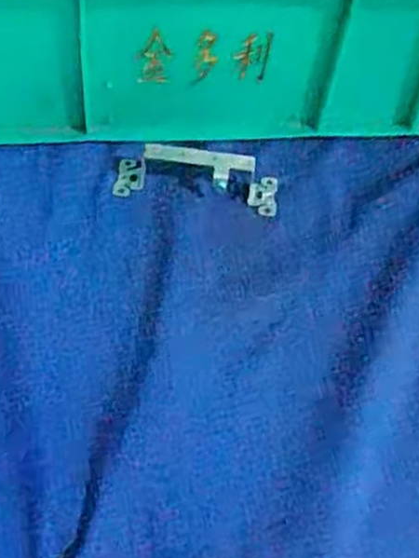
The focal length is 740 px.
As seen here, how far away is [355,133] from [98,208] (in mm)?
184

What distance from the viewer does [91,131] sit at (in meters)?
0.498

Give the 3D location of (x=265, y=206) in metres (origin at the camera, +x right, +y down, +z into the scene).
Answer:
(0.036, -0.047, 0.480)

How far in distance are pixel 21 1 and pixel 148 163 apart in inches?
4.90

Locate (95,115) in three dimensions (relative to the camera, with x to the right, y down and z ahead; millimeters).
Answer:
(-76, -108, 488)

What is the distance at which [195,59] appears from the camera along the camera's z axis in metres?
0.458

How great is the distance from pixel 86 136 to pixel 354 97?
18.1cm

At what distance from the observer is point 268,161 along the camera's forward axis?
501mm

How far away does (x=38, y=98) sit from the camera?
474mm

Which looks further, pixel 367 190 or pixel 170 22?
pixel 367 190

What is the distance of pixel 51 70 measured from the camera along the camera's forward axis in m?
0.456

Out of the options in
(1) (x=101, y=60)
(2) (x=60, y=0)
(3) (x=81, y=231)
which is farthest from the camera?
(3) (x=81, y=231)

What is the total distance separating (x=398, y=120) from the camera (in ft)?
1.692

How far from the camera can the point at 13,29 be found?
42.6 cm

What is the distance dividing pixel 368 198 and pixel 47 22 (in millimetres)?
230

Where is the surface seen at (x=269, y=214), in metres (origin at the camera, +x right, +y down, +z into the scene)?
(0.039, -0.042, 0.483)

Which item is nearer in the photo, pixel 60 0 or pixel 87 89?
pixel 60 0

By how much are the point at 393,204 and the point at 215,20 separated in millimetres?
164

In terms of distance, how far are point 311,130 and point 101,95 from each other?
14.5 centimetres

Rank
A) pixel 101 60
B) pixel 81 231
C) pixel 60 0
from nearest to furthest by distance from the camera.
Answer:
pixel 60 0
pixel 101 60
pixel 81 231

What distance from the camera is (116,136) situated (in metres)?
0.503

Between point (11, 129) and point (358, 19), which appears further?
point (11, 129)

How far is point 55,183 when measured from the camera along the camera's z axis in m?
0.494
